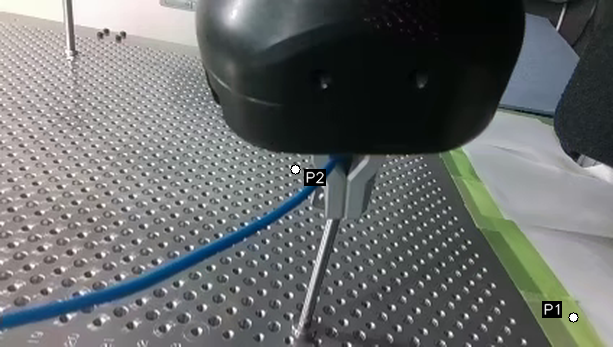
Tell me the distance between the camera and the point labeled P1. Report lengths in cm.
36.9 cm

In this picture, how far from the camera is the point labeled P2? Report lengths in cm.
49.3 cm

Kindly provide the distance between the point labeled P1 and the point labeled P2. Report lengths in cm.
29.7 cm

